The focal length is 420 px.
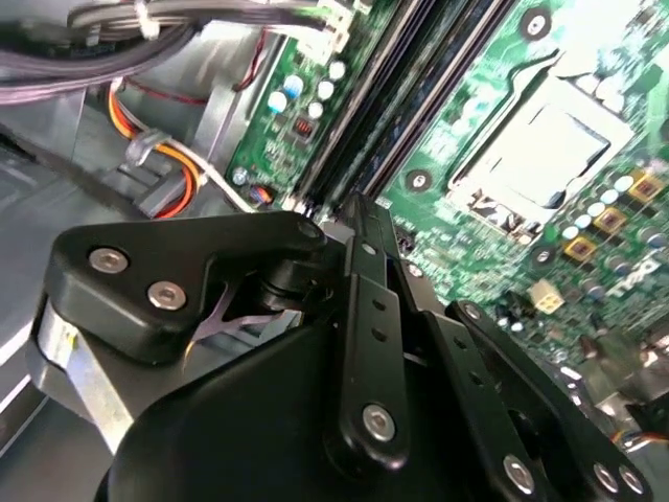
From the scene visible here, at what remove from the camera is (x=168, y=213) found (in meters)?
0.180

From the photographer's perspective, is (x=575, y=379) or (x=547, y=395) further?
(x=575, y=379)

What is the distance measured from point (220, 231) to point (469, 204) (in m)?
0.133

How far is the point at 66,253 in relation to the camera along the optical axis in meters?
0.073

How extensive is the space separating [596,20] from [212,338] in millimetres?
255

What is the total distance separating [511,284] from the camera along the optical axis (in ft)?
0.715

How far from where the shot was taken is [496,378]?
107 millimetres

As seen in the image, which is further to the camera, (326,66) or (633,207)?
(633,207)

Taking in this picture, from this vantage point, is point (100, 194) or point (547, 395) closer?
point (547, 395)

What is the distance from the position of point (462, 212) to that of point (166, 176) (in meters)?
0.137

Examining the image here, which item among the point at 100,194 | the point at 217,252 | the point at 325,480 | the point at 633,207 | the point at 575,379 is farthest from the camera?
the point at 575,379

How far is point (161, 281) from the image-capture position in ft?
0.254

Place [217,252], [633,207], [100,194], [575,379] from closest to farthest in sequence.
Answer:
[217,252] < [100,194] < [633,207] < [575,379]

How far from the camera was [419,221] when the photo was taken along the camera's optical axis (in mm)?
204

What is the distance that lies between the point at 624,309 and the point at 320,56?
201 millimetres

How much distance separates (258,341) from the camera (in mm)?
276

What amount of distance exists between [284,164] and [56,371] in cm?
13.4

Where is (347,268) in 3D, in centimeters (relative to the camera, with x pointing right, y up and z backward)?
(0.4, -0.5, -11.0)

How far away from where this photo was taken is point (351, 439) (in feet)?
0.198

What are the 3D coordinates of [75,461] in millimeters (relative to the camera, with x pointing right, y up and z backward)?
(-106, -88, -169)

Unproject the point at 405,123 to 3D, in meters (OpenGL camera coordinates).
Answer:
(0.030, 0.051, -0.171)

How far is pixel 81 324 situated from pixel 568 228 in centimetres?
19.7

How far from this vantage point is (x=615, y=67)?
0.159 meters
